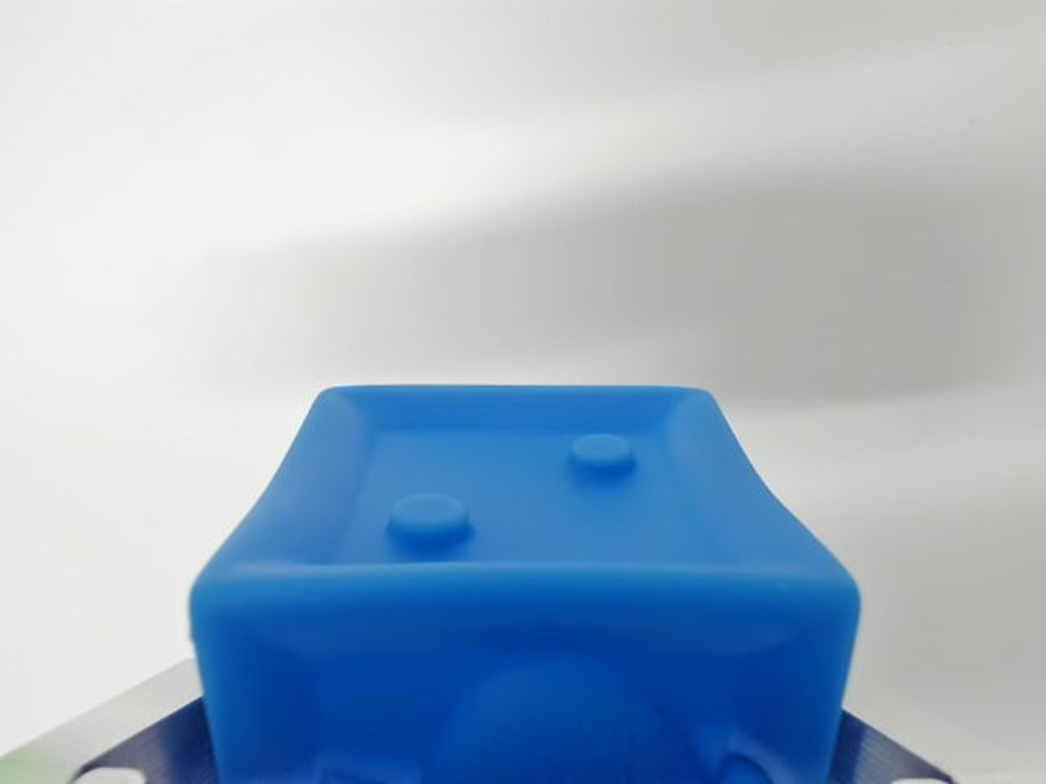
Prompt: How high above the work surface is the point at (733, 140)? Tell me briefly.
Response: It's 0 millimetres up.

